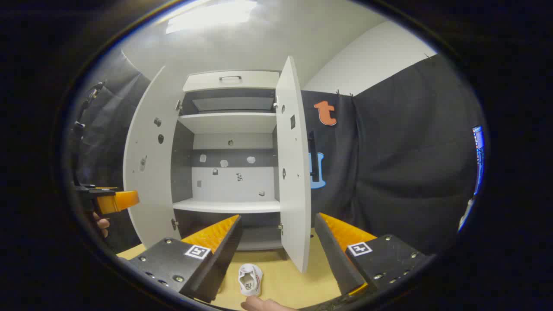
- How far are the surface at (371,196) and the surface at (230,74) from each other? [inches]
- 54.1 inches
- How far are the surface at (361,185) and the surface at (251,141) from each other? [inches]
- 38.9 inches
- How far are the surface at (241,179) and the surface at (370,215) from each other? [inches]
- 42.4 inches
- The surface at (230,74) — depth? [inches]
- 22.6 inches
